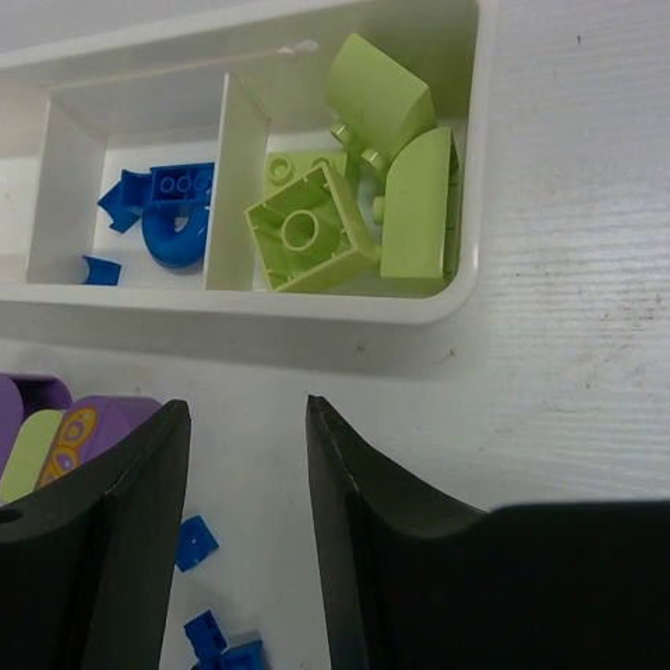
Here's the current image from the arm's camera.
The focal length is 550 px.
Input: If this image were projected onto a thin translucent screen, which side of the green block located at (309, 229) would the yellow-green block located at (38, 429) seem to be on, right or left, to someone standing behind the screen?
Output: right
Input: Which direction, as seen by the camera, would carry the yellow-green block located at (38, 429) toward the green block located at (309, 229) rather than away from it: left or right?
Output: right
